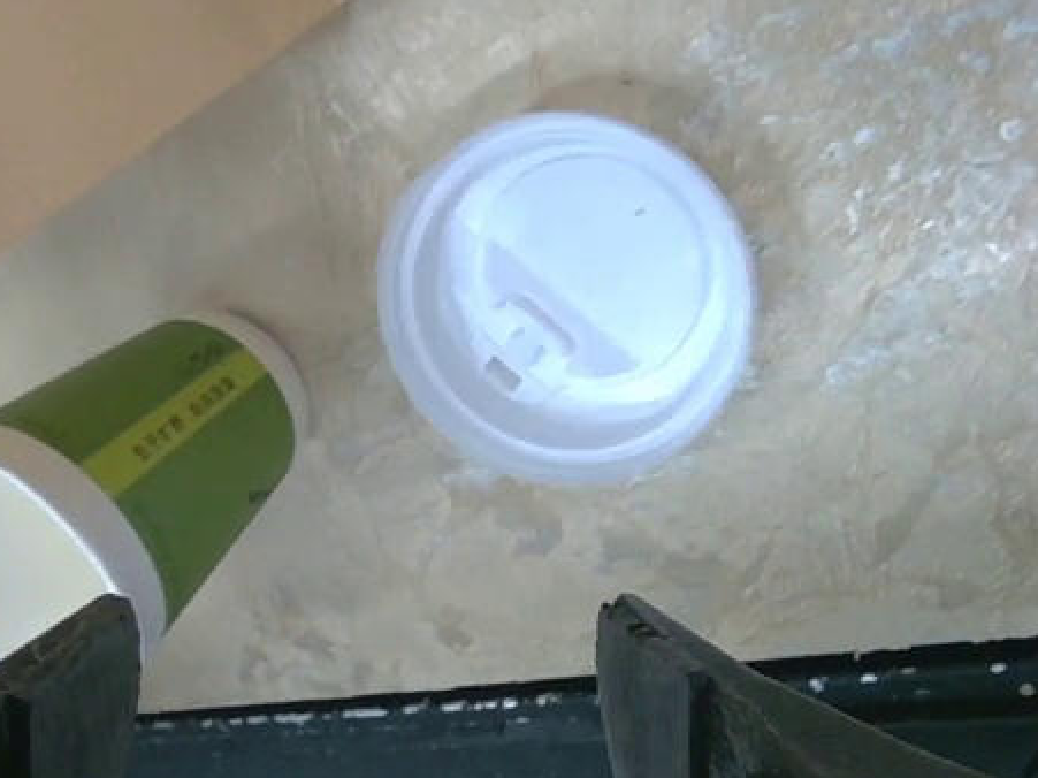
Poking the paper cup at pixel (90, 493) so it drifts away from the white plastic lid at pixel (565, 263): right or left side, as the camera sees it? Right.
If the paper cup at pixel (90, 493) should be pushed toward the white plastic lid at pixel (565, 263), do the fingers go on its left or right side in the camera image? Left.
